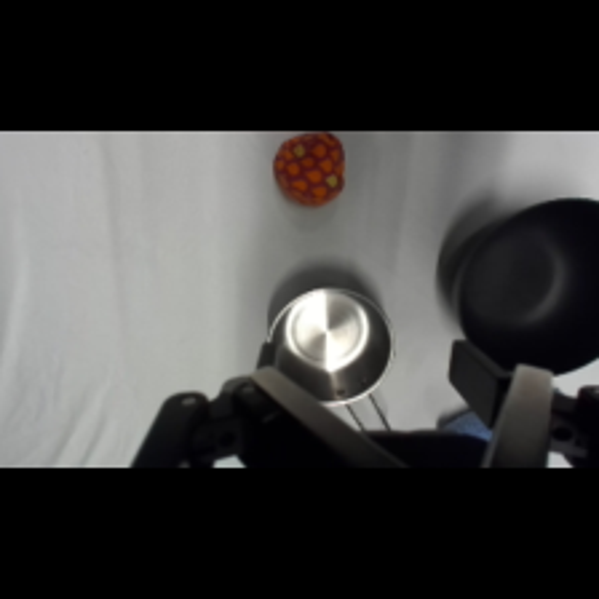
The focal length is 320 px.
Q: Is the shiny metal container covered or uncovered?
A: It is uncovered.
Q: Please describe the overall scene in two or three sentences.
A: A robotic gripper is seen from above a surface covered with pale fabric. A shiny metal pot lies near the gripper, with a dark round pan to the right. A rounded object with a red and orange pattern rests near the top of the view.
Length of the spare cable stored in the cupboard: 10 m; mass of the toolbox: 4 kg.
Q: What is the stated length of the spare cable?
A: 10 m
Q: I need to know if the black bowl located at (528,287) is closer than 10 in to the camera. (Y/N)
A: N
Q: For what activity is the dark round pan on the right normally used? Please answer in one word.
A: Cooking
